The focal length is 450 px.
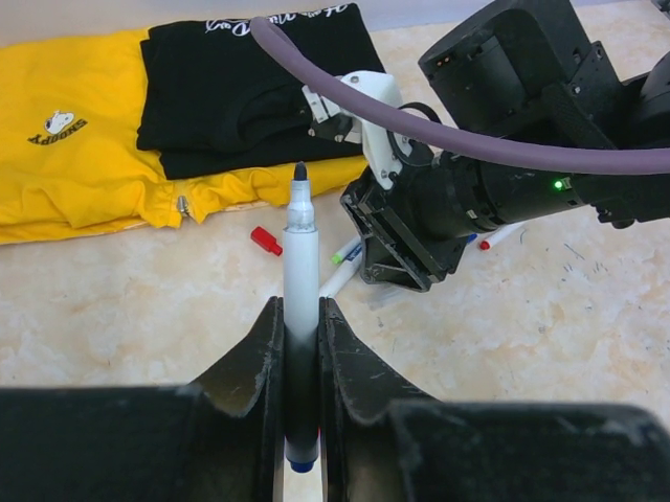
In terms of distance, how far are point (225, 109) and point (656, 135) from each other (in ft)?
1.21

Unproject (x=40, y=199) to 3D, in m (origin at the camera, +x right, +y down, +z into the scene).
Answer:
(-0.266, -0.047, 0.389)

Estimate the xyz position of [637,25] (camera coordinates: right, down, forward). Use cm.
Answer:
(44.6, -33.4, 69.6)

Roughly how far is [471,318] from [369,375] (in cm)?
36.7

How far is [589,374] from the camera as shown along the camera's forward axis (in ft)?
1.39

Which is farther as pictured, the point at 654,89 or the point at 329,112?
the point at 329,112

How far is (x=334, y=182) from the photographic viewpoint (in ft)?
1.49

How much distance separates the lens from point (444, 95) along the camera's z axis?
9.78 inches

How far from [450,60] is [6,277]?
0.41 meters

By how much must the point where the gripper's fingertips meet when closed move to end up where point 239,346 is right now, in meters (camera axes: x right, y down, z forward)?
(-0.011, 0.002, -0.047)

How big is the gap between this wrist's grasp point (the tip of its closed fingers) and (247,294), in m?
0.27

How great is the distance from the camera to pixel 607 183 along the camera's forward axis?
208 mm

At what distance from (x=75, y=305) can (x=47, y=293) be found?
2.9 centimetres

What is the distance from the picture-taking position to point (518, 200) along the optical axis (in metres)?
0.26

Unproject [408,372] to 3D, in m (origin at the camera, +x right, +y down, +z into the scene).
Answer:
(0.064, 0.107, 0.400)

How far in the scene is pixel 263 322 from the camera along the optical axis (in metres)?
0.12

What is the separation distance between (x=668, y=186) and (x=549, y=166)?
0.07m

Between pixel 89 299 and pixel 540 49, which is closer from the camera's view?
pixel 540 49

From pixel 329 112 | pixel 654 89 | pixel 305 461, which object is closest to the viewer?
pixel 305 461

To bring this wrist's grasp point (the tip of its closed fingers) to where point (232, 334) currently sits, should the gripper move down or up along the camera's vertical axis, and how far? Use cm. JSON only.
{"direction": "down", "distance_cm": 5.4}

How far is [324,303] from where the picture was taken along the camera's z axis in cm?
14.1

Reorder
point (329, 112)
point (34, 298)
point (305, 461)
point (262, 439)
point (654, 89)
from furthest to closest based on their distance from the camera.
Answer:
1. point (34, 298)
2. point (329, 112)
3. point (654, 89)
4. point (305, 461)
5. point (262, 439)

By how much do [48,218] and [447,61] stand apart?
1.185 feet

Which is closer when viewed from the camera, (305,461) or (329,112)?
(305,461)

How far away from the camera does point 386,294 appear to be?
1.418 feet

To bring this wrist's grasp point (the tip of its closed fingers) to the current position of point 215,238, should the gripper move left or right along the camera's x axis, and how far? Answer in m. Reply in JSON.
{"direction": "left", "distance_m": 0.107}

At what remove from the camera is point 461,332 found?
0.42 meters
